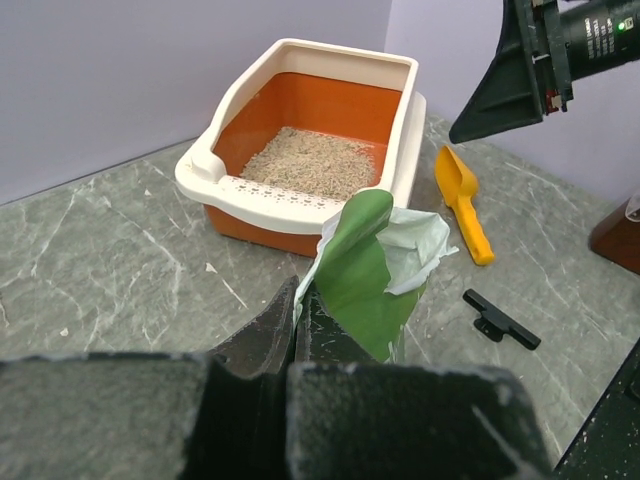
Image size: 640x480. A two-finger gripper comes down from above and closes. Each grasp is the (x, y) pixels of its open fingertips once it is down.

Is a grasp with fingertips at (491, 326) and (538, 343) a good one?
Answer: No

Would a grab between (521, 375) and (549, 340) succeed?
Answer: No

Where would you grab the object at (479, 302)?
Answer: [[483, 335], [506, 311]]

